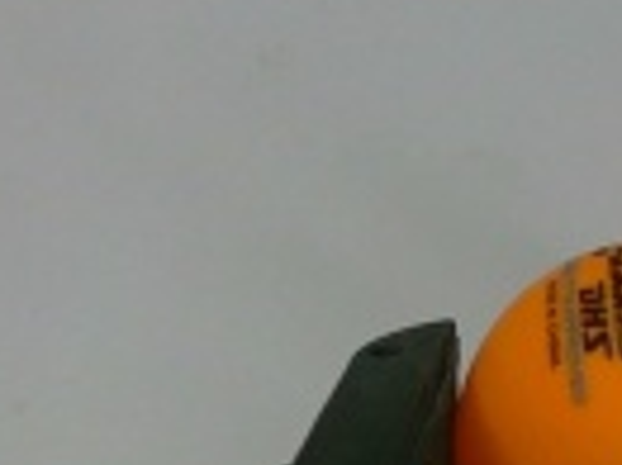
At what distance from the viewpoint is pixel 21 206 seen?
0.240 metres

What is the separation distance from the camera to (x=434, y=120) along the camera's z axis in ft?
0.783

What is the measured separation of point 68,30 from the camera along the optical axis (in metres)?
0.268

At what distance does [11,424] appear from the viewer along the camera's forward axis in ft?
0.692

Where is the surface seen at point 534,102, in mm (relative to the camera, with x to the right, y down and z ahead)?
(51, -30, 238)

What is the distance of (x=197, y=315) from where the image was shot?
21.8cm

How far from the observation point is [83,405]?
0.692 ft

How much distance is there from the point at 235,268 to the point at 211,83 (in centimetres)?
5.1

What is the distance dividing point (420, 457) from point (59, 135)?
0.188 metres

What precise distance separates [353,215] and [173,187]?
39 mm

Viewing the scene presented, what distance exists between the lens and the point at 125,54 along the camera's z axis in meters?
0.261

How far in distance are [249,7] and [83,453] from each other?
0.380ft

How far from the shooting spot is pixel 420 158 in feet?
0.765

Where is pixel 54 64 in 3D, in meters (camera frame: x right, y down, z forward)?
(-0.056, -0.037, 0.262)

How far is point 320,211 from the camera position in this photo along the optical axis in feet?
0.751

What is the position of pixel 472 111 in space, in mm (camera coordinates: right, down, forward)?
(37, -28, 239)
